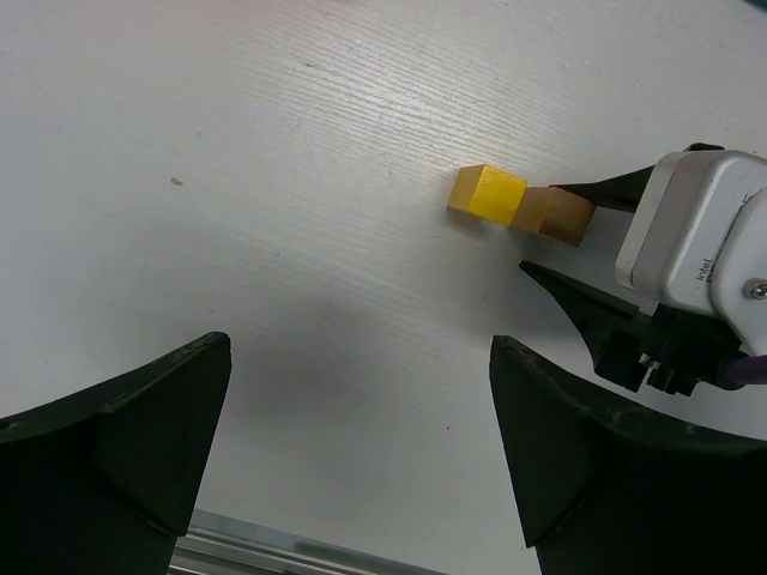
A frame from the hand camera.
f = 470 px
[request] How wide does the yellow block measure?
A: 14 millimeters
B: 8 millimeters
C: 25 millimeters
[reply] C: 25 millimeters
